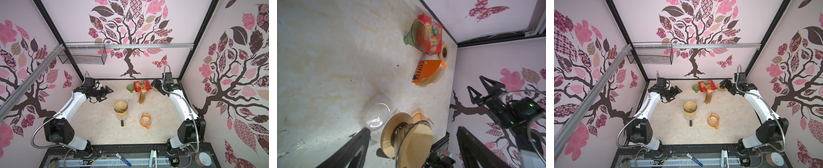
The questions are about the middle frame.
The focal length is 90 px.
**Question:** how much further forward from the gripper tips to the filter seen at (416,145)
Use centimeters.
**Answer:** 7.9 centimeters

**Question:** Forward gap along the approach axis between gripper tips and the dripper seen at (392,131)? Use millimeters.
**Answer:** 86 millimeters

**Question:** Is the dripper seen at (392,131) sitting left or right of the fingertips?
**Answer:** Left

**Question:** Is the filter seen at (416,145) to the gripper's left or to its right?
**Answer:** Right

